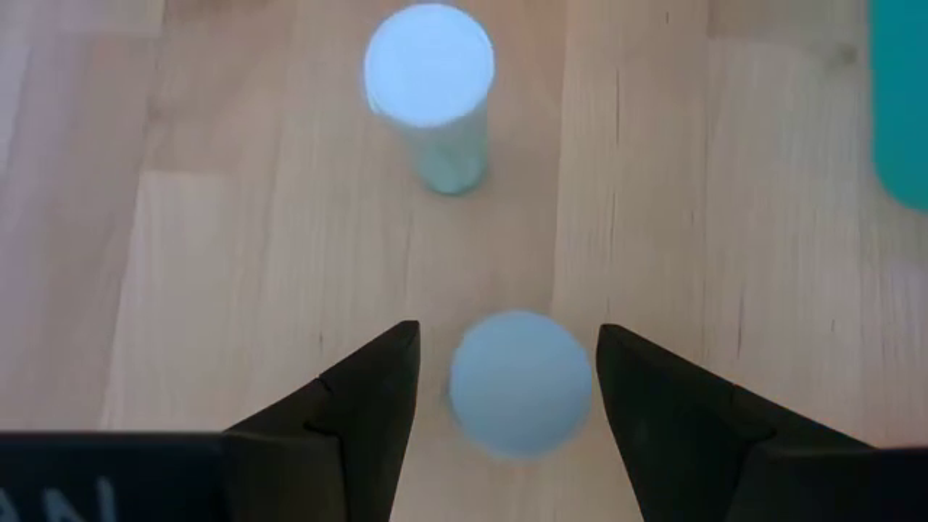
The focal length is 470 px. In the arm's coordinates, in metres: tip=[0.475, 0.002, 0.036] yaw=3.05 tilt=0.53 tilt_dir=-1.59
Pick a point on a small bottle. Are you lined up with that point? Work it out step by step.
Small bottle: at (518, 383)
Where the gripper would land: (511, 347)
Gap right in the image ≈ 0.000 m
Gap up in the image ≈ -0.007 m
Image right, in the arm's axes = (cos(yaw), sin(yaw)) = (cos(3.05), sin(3.05)) = (-0.996, 0.091)
Image up, in the arm's axes = (-sin(yaw), cos(yaw)) = (-0.091, -0.996)
Move = gap right × image right + gap up × image up = 0.000 × (-0.996, 0.091) + (-0.007) × (-0.091, -0.996) = (0.001, 0.007) m
Target = tip + move = (0.475, 0.002) + (0.001, 0.007) = (0.476, 0.009) m
Length of the move = √(0.001² + 0.007²) = 0.007 m
Lined up (within 0.02 m)? 0.007 < 0.02, so yes
